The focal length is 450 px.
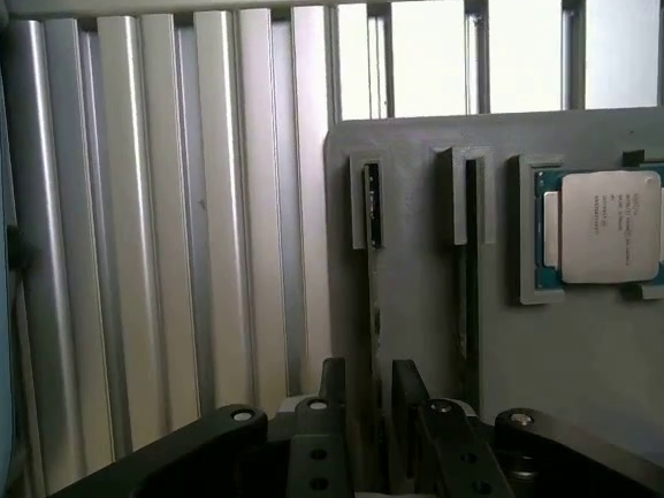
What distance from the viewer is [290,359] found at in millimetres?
199

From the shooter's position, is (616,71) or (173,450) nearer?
(173,450)

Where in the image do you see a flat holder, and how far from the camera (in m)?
(425, 311), 0.188 m

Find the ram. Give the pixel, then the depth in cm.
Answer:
(372, 207), 16.4 cm

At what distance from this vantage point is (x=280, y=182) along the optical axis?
0.194m

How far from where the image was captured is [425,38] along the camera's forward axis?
7.35 inches

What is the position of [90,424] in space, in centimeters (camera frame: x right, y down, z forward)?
(-10.9, 8.0, 20.3)

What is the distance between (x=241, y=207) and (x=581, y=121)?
0.474 ft

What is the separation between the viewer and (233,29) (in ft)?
0.624

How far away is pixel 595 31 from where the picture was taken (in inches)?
7.30

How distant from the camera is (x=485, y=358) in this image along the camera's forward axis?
189mm

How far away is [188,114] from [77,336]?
0.360 ft

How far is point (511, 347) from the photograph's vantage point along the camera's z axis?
0.189 meters

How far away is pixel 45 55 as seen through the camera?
0.626 feet

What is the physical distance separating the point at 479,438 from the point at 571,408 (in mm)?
125

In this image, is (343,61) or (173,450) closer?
(173,450)

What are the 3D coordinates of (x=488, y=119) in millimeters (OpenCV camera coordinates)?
(63, -52, 181)

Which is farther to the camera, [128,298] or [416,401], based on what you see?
[128,298]

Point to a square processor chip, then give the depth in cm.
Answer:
[609,223], 16.9 cm

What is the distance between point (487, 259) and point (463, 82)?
0.244ft
